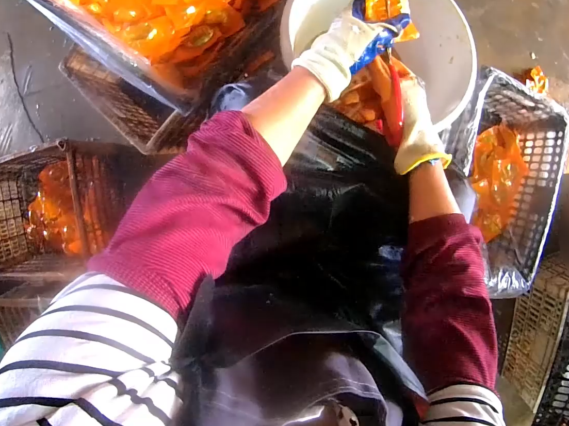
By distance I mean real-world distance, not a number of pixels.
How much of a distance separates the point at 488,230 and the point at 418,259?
0.54 meters

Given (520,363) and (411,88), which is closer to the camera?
(411,88)

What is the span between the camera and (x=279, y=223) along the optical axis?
0.37 metres

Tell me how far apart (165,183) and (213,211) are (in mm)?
50

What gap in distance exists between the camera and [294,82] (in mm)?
298

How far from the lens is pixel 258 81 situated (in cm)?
34.0

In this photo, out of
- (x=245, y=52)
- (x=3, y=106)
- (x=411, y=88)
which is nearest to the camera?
(x=411, y=88)

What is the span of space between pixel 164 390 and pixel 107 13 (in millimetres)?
566

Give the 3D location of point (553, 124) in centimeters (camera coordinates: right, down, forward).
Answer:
(68.0, -20.6, 56.1)

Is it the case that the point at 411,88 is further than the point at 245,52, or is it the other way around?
the point at 245,52

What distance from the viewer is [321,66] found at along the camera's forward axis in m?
0.29

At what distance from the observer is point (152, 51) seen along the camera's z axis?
421 mm

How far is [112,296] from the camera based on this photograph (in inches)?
6.24

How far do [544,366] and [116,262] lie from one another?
1101mm

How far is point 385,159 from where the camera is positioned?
14.77 inches

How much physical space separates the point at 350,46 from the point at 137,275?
0.952 feet

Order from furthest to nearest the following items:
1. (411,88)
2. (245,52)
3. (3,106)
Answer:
(3,106), (245,52), (411,88)

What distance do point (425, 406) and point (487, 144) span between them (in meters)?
0.70

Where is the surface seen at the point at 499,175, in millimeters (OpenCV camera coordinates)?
(547, -85, 670)

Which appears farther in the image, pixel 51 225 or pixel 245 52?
pixel 51 225

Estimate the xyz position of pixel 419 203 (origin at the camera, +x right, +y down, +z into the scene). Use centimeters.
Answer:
(15.1, -0.9, 33.4)

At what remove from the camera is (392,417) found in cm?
18.6

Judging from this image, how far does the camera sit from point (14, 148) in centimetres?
74.1
